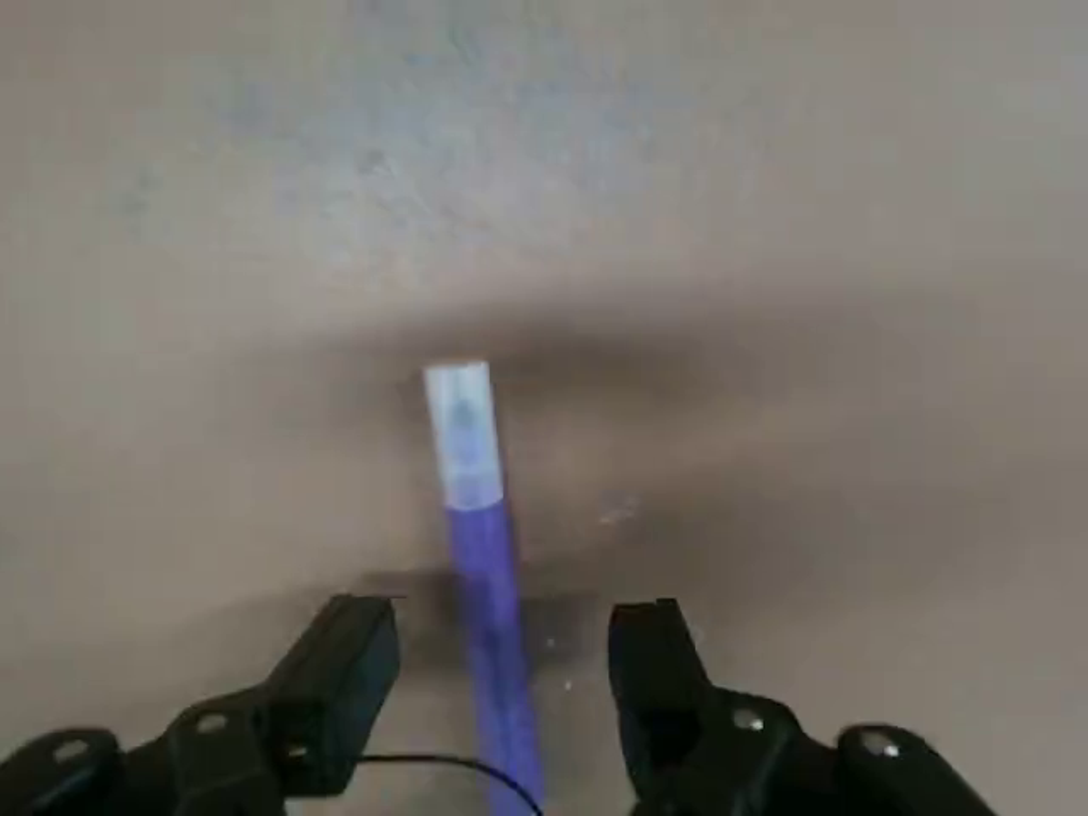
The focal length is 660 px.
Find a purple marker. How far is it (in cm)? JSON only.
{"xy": [488, 614], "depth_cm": 17.3}
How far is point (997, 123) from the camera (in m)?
0.160
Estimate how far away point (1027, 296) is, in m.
0.168
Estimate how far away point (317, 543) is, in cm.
17.5
